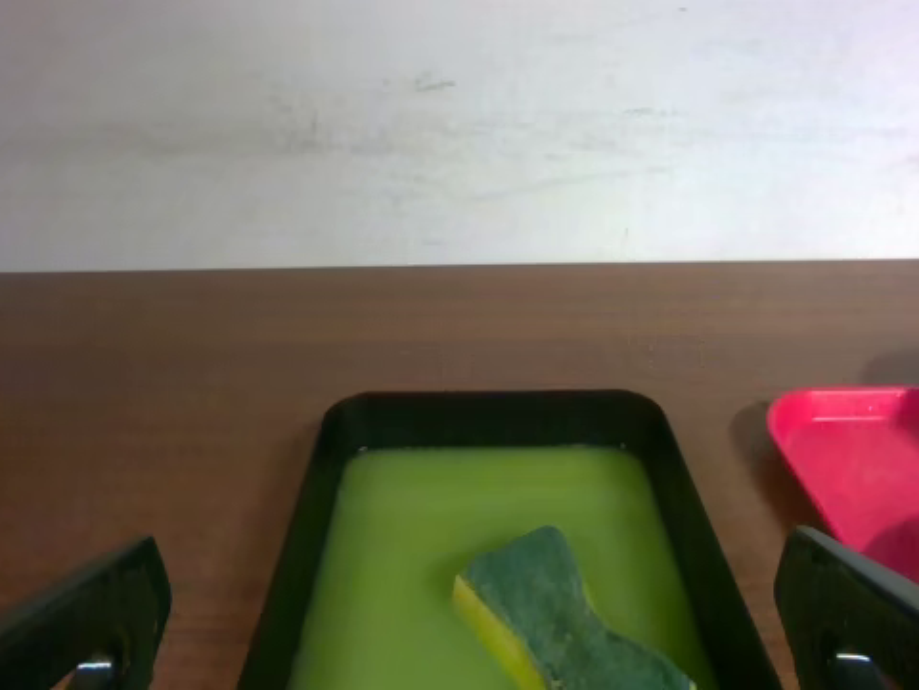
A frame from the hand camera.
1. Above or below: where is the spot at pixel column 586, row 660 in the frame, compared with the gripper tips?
Below.
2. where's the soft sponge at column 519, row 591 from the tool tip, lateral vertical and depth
Right: 1.8 centimetres, then down: 13.2 centimetres, then forward: 11.5 centimetres.
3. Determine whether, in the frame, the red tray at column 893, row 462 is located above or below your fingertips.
Above.
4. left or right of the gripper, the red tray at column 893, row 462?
Right.
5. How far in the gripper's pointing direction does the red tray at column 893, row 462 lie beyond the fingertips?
About 22.7 centimetres.
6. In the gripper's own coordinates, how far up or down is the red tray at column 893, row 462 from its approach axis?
Down: 15.0 centimetres.
